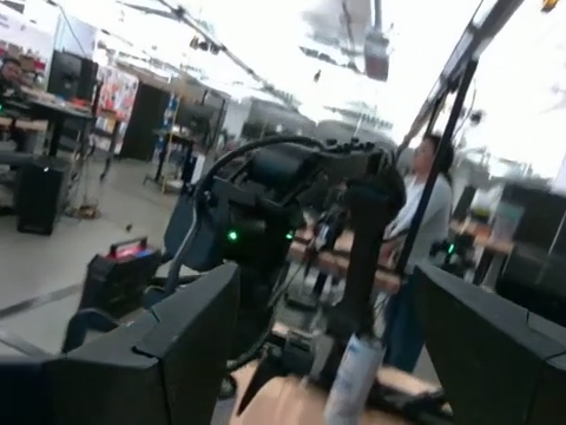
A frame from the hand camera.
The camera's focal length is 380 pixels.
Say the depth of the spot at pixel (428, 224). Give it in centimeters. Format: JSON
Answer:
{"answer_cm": 188}
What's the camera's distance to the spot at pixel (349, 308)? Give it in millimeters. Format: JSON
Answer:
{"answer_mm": 669}
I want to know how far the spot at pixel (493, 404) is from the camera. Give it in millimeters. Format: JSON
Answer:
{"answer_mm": 69}
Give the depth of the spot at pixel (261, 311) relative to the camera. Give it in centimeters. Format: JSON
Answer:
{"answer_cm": 37}
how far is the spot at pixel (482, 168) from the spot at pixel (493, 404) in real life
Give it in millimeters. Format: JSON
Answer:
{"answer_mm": 4877}
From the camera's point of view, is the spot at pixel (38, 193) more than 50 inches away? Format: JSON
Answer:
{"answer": true}
